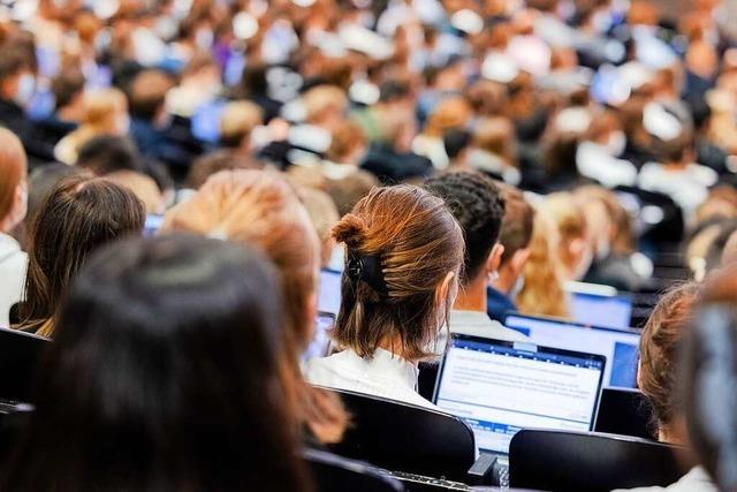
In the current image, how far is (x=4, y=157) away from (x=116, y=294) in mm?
3209

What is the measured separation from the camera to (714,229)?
8141 mm

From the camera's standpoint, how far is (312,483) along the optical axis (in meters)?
2.25

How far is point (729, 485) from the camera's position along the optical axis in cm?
196

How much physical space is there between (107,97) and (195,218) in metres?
7.53

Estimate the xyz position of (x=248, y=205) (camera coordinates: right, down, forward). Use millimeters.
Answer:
(-179, -60, 2914)

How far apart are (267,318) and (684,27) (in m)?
20.5

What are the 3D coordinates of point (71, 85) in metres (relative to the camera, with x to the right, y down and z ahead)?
(-1.84, -0.99, 12.18)

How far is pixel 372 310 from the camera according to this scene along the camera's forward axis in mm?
4141

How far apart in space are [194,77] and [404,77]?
64.1 inches

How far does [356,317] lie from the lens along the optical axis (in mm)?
4162

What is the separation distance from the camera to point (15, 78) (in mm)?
11991

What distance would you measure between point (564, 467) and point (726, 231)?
3611mm

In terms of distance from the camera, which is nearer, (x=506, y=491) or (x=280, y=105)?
(x=506, y=491)

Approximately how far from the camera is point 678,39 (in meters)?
22.2

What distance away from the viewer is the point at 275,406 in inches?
80.7

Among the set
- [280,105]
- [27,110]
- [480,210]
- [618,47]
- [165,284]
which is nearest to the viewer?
[165,284]

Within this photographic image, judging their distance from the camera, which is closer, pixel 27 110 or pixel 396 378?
pixel 396 378

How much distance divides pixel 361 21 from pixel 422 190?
18003mm

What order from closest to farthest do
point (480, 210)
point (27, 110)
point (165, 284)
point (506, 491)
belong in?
point (165, 284)
point (506, 491)
point (480, 210)
point (27, 110)

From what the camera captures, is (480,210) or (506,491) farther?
(480,210)

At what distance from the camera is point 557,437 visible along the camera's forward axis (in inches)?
134

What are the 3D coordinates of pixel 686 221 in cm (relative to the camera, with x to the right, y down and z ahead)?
(197, -15, 1211)
